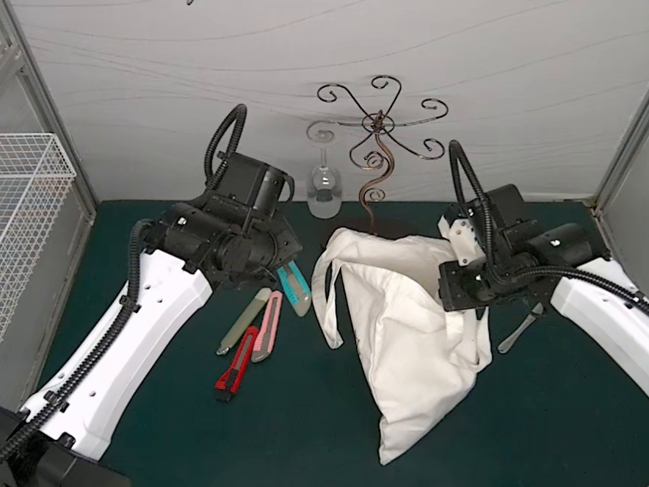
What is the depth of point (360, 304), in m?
0.842
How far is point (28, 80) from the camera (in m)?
0.986
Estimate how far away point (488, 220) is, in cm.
63.9
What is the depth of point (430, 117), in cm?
92.6
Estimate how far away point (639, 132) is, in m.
1.101
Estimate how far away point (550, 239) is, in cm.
56.9
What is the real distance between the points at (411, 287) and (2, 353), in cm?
52.6
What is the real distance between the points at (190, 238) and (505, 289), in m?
0.375
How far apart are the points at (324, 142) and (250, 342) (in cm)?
39.2
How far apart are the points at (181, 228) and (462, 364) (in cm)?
49.6
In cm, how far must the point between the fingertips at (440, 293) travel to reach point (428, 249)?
7.1
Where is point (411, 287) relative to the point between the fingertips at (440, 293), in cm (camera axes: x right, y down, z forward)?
-5.5, -1.3, -6.0
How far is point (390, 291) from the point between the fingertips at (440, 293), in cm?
10.5
